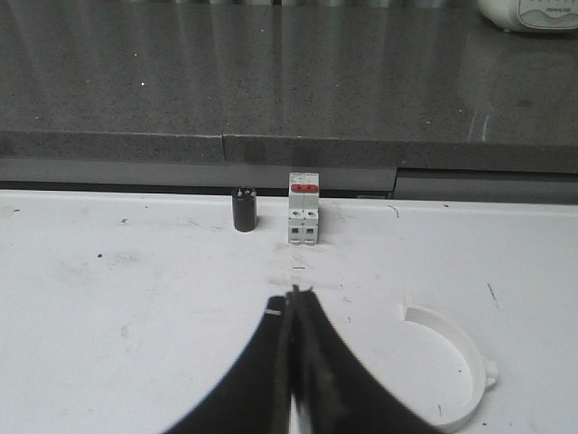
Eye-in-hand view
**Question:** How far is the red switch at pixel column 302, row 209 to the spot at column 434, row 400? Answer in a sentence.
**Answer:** The straight-line distance between the red switch at pixel column 302, row 209 and the spot at column 434, row 400 is 24.0 cm.

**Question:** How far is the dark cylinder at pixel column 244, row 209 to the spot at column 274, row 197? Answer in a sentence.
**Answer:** The straight-line distance between the dark cylinder at pixel column 244, row 209 and the spot at column 274, row 197 is 8.4 cm.

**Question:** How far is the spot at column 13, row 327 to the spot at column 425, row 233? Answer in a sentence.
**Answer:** The straight-line distance between the spot at column 13, row 327 and the spot at column 425, row 233 is 46.7 cm.

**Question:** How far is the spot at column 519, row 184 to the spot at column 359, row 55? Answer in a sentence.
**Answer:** The straight-line distance between the spot at column 519, row 184 and the spot at column 359, row 55 is 35.2 cm.

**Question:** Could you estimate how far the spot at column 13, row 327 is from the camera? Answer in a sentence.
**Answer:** The camera depth at the spot at column 13, row 327 is 44.4 cm.

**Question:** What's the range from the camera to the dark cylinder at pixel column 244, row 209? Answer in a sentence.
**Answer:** In camera coordinates, the dark cylinder at pixel column 244, row 209 has a depth of 54.0 cm.

